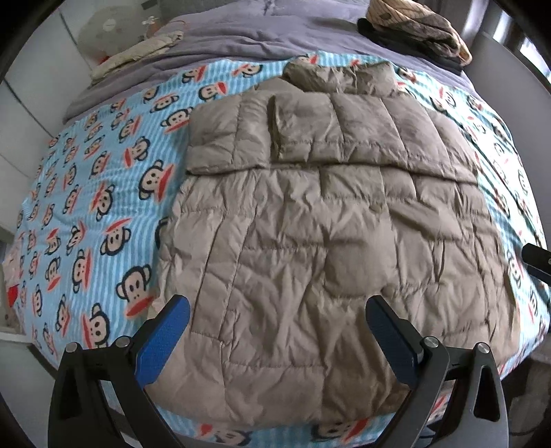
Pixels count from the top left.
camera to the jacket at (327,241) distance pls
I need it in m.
0.230 metres.
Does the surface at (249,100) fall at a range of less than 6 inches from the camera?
No.
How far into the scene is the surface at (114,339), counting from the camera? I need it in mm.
215 millimetres.
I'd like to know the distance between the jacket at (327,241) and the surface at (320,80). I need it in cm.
30.2 centimetres.
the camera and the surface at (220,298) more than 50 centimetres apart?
No.
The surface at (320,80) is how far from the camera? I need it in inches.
12.2 inches.
